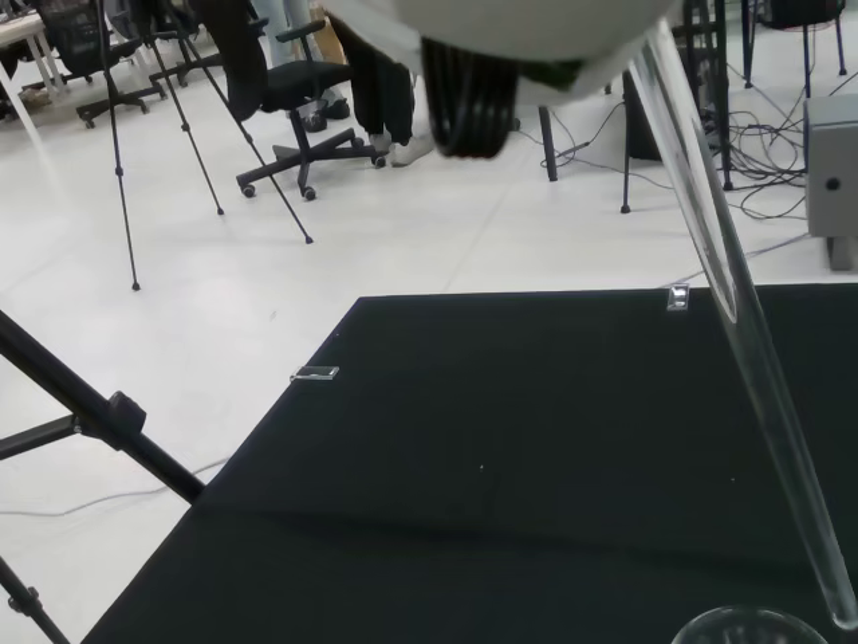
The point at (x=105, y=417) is 8.7 cm above the table.
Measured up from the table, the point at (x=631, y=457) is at 0.0 cm.
